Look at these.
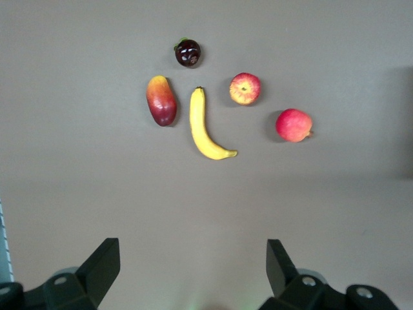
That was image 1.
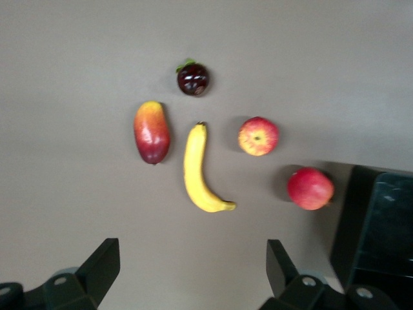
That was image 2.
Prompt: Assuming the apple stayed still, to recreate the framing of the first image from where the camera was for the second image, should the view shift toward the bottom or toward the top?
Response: Toward the bottom.

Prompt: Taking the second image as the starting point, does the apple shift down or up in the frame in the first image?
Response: Up.

